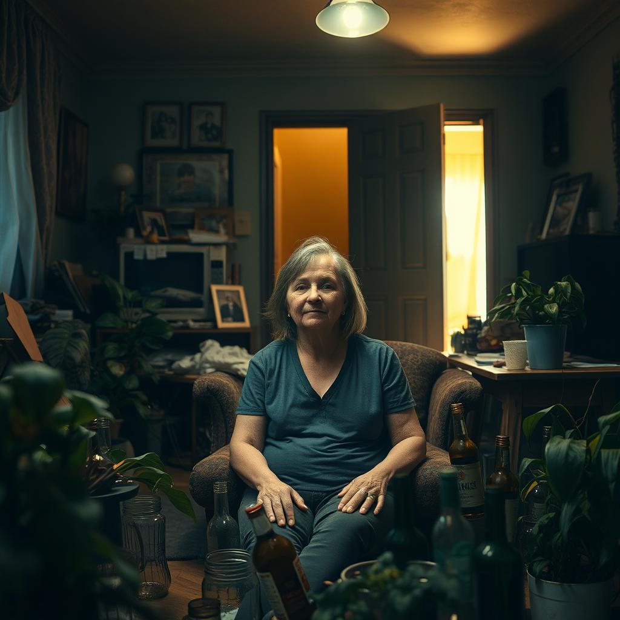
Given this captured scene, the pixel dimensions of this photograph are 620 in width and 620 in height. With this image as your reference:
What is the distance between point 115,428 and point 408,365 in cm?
189

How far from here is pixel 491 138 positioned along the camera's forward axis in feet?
15.7

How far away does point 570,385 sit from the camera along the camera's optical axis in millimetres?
2428

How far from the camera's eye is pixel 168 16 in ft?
12.7

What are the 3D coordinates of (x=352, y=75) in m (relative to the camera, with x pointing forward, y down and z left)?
(4.73, -1.75, -0.32)

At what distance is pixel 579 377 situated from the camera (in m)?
2.42

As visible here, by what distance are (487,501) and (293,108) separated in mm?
4225

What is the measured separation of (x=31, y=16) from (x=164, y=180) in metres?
1.42

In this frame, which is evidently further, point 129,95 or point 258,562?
point 129,95

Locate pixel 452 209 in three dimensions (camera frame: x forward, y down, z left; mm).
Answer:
(6859, -1082, -1539)

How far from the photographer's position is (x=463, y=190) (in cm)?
689

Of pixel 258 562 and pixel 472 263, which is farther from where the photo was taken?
pixel 472 263

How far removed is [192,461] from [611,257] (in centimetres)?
260

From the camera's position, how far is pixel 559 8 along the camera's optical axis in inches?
150

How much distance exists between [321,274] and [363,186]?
2.93m

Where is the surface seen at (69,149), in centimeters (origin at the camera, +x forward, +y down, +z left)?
(432, -109, 163)

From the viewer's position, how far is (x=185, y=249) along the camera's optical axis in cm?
420

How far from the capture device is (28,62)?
140 inches

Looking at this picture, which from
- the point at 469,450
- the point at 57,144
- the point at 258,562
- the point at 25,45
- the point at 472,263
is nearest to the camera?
the point at 258,562

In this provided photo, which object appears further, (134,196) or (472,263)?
(472,263)

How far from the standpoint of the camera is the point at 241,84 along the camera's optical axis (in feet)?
15.5

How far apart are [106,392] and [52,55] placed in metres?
2.05

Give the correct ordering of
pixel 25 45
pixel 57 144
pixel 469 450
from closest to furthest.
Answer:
pixel 469 450, pixel 25 45, pixel 57 144
